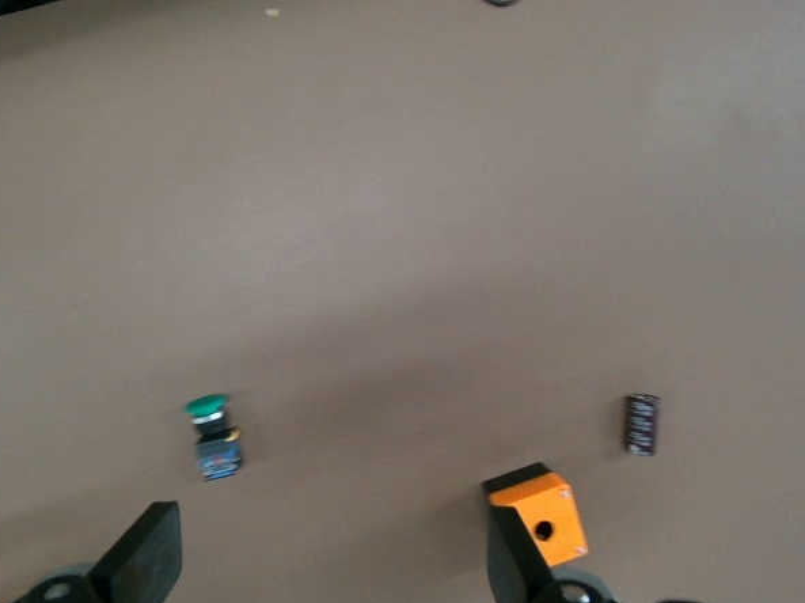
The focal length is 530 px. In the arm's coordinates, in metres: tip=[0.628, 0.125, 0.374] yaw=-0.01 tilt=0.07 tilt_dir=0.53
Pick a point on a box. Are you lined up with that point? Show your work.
Box: pixel (543, 515)
Spot straight below the gripper: (337, 358)
Error right in the image ~ 0.199 m
Error up in the image ~ -0.153 m
Image right, in the arm's axes = (cos(yaw), sin(yaw)) = (cos(-0.01), sin(-0.01)) = (1.000, -0.010)
Image up, in the arm's axes = (-sin(yaw), cos(yaw)) = (0.010, 1.000)
Move = error right * image right + error up * image up = 0.199 * (1.000, -0.010) + (-0.153) * (0.010, 1.000) = (0.197, -0.155) m
Goal = tip + move = (0.628, 0.125) + (0.197, -0.155) = (0.825, -0.030) m
Distance to move = sqrt(0.197**2 + (-0.155)**2) = 0.251 m
Lined up (within 0.02 m)? 0.251 >= 0.02, so no
